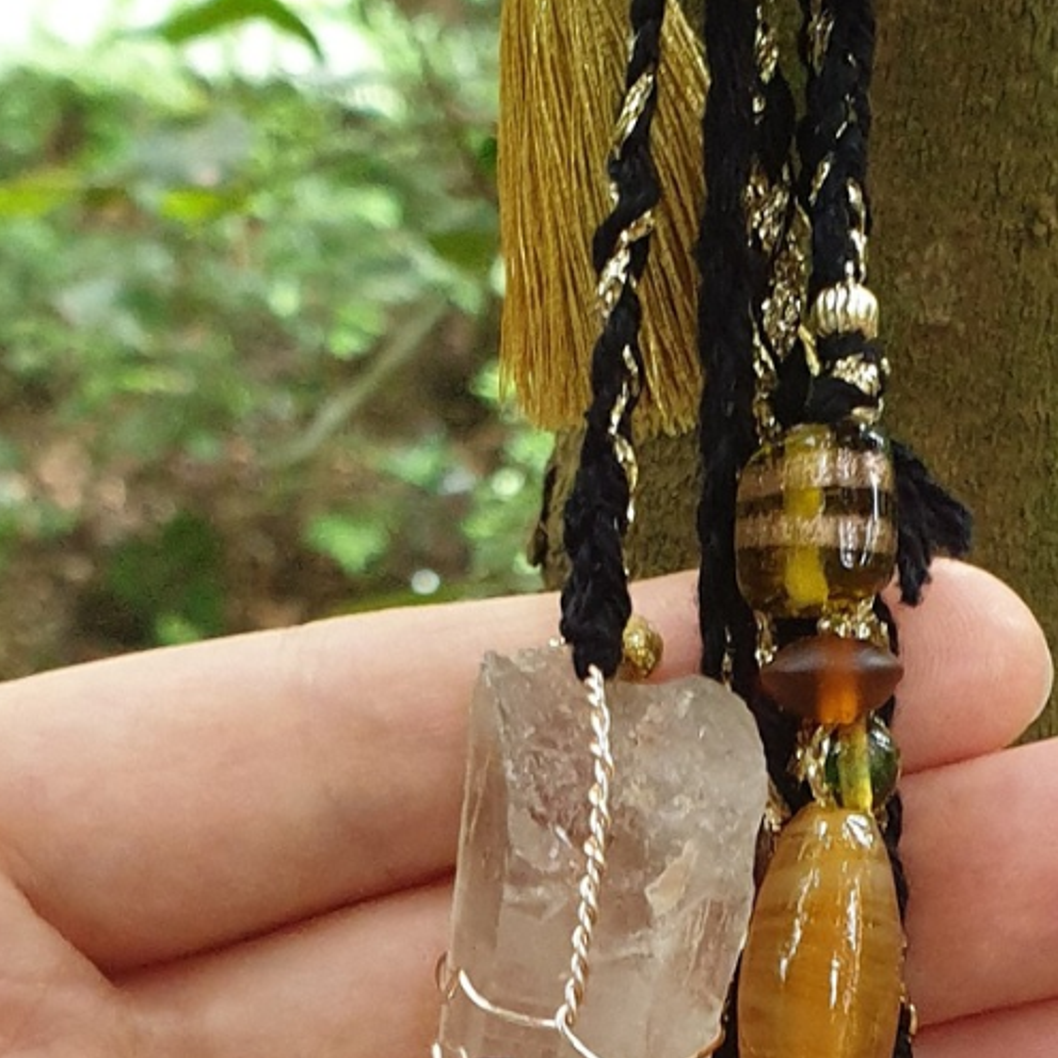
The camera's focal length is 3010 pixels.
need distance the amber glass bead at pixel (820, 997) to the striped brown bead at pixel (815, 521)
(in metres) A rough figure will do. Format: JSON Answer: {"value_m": 0.03}
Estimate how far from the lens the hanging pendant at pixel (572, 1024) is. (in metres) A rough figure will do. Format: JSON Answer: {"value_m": 0.22}
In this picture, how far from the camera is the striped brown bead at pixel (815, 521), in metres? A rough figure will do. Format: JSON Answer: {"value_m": 0.20}
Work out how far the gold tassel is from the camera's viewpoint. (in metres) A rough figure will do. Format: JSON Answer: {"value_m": 0.21}
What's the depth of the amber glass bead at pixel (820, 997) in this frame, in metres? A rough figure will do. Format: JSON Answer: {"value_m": 0.21}
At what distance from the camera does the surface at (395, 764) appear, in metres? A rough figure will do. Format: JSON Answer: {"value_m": 0.22}
